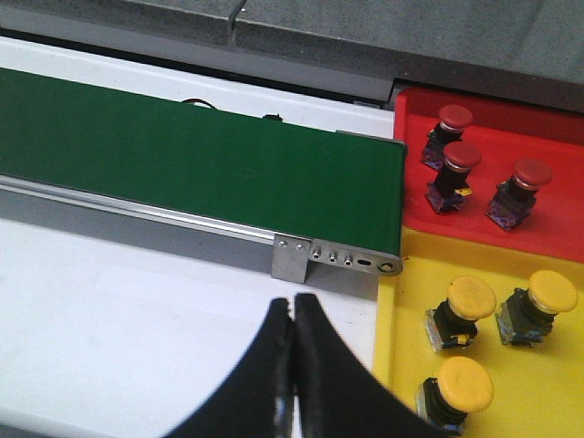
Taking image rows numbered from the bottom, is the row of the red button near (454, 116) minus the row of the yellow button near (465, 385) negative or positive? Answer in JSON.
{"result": "positive"}
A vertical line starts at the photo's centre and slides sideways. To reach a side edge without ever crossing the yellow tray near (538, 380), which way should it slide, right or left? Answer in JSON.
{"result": "left"}
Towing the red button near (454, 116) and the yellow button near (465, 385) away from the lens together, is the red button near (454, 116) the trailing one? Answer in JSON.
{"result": "no"}
